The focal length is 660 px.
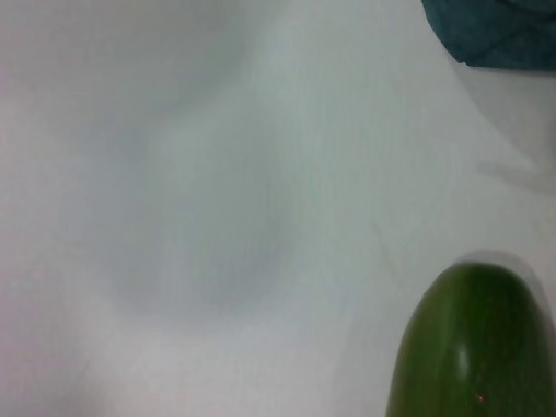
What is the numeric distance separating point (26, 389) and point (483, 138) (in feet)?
0.568

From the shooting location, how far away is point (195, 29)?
235 millimetres

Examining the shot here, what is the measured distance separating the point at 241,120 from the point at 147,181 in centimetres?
3.9

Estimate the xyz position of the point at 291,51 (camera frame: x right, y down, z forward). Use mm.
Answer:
(5, -54, 227)

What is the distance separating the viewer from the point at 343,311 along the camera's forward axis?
214 millimetres

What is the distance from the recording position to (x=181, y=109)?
0.232 m

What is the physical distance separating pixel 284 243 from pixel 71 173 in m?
0.080

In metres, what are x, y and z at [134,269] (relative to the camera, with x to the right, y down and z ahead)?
(-0.049, 0.021, 0.229)

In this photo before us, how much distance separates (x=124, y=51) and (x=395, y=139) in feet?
0.333

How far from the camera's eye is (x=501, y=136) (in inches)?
8.23

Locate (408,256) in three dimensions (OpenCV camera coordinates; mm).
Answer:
(42, 15, 212)

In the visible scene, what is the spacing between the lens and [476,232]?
208 mm

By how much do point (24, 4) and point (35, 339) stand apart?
4.77 inches

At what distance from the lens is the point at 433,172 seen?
0.213m

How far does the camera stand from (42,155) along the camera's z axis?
23.9 cm

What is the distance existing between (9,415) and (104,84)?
0.118 meters

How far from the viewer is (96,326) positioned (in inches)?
8.99

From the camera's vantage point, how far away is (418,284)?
210mm
